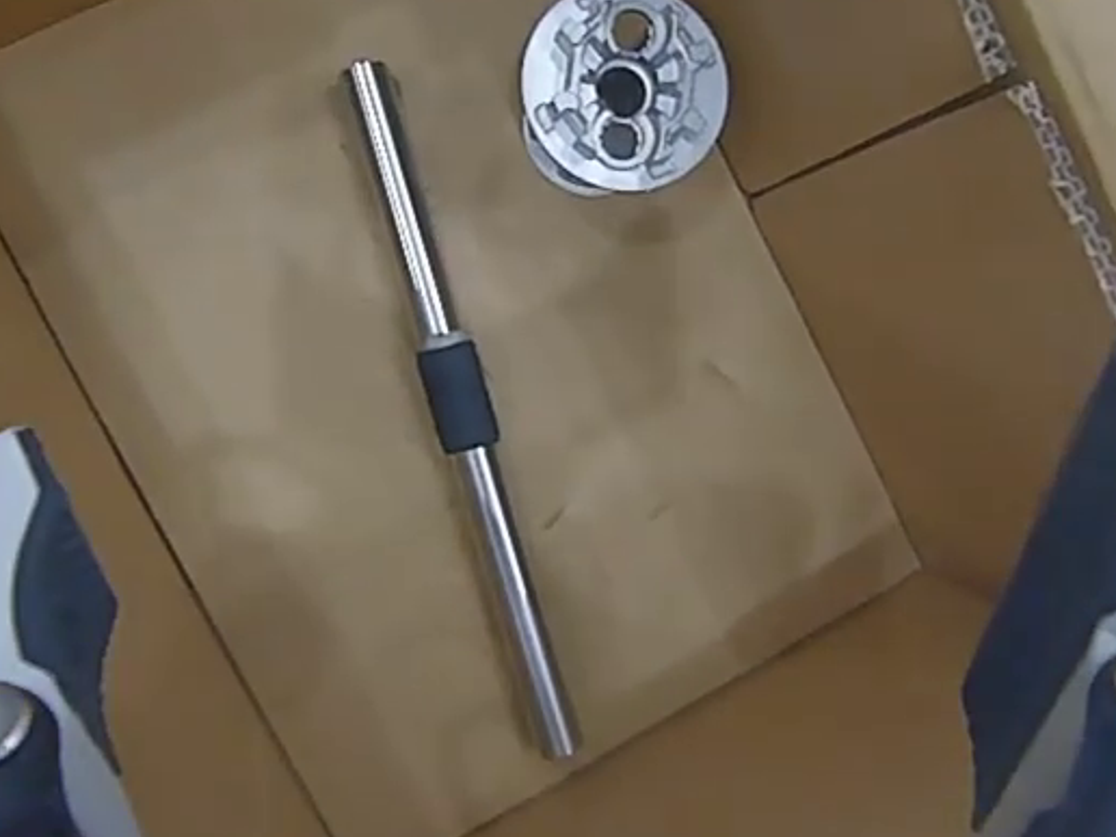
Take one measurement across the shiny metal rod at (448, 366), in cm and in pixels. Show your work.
Physical span: about 22.8 cm
Edges: (361, 59), (561, 758)
Apparent span = sqrt((561 - 361)^2 + (758 - 59)^2) = 727 px
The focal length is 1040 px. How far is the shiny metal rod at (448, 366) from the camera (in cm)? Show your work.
Distance from the camera = focal length * physical span / apparent span = 1040 * 22.8 / 727 = 32.6 cm
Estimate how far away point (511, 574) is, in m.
0.33
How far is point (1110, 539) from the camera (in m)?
0.08
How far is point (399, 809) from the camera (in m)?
0.33
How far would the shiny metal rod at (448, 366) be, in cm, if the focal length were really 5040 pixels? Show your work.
Distance from the camera = focal length * physical span / apparent span = 5040 * 22.8 / 727 = 158.1 cm
